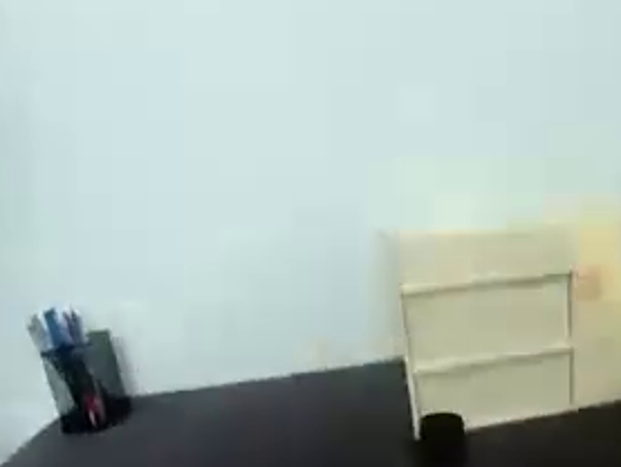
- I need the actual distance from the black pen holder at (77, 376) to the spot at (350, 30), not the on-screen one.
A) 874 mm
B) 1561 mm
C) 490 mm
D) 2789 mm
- C
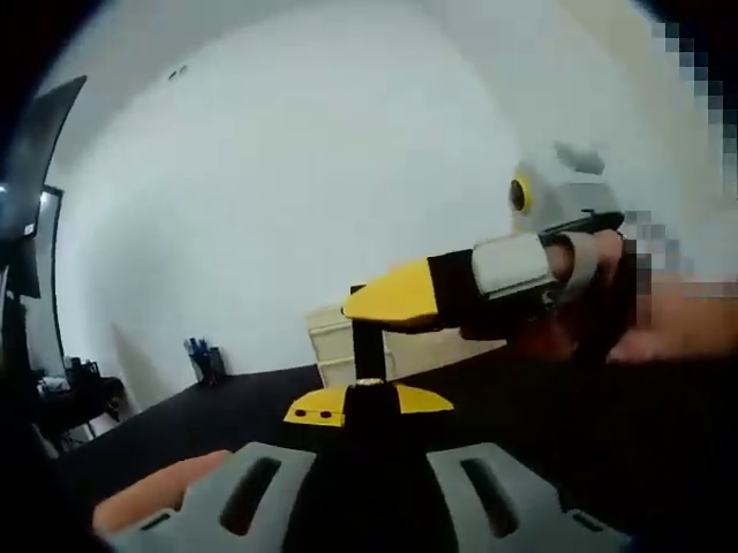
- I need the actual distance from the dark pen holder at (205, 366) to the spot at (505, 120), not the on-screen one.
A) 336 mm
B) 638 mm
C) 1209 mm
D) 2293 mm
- C
